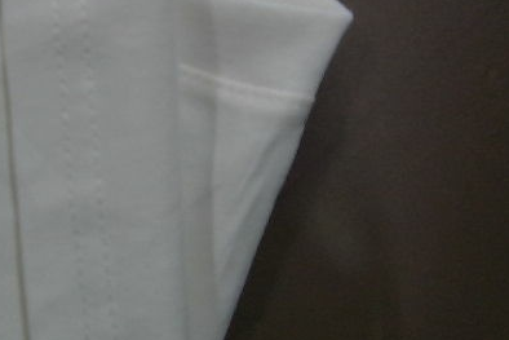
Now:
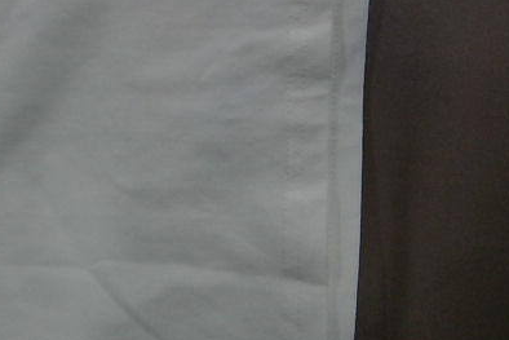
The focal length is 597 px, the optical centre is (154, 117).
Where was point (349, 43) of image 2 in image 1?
out of view
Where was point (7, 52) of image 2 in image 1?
out of view
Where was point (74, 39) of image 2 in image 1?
out of view
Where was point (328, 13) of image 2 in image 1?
out of view
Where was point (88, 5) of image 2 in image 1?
out of view
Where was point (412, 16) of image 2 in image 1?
out of view
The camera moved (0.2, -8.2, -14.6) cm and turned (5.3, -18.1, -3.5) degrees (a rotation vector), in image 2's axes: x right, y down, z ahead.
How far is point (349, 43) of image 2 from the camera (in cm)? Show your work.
Match in image 1: out of view, so can't triangulate
Estimated depth ≈ 27.6 cm
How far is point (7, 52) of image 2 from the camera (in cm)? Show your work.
Match in image 1: out of view, so can't triangulate
Estimated depth ≈ 30.4 cm
